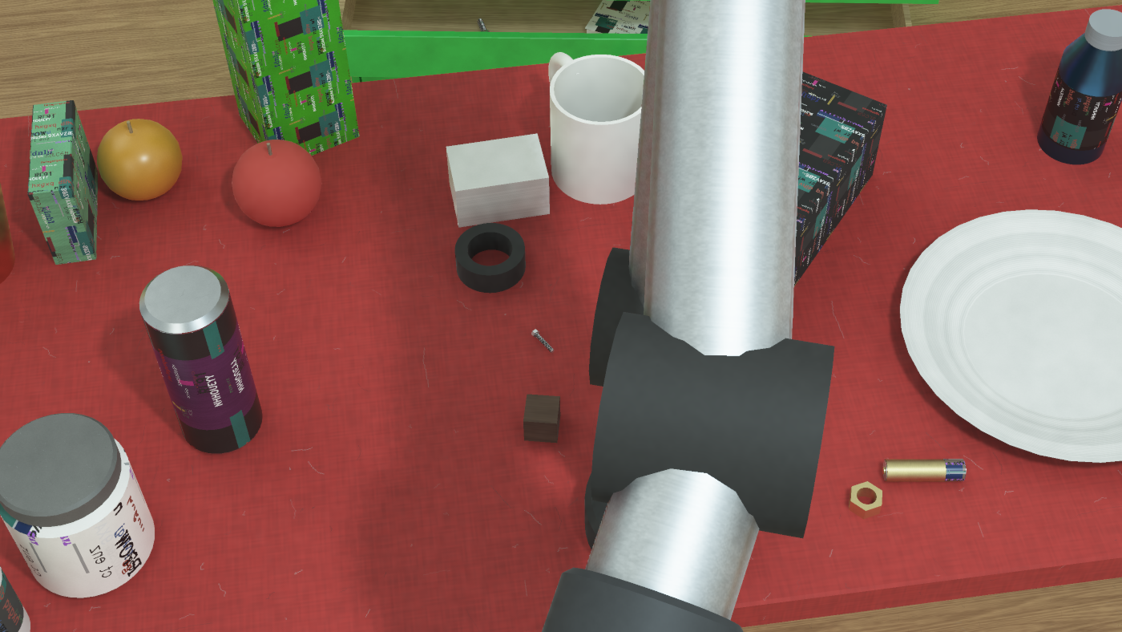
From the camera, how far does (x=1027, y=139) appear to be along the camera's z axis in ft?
3.880

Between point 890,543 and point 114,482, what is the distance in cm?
47.0

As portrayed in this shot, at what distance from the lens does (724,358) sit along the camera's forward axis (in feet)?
1.862

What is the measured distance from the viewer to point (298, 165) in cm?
109.8

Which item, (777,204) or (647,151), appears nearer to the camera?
(777,204)

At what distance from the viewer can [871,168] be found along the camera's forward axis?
45.14 inches

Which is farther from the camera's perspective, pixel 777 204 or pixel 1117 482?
pixel 1117 482

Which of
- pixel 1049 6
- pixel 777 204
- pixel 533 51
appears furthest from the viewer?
pixel 1049 6

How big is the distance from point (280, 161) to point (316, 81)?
7.4cm

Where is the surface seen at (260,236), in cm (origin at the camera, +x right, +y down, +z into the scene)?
(-22.0, -5.8, 112.8)

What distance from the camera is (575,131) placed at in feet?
3.590

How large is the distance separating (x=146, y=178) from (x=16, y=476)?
30.1cm

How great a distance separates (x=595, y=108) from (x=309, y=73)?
0.214 meters

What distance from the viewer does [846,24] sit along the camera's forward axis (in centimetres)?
209.0

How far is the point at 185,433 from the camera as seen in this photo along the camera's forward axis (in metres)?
0.997

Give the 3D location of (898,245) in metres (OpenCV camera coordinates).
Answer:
(0.243, -0.051, 1.116)

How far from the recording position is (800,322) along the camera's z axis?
1.072 metres
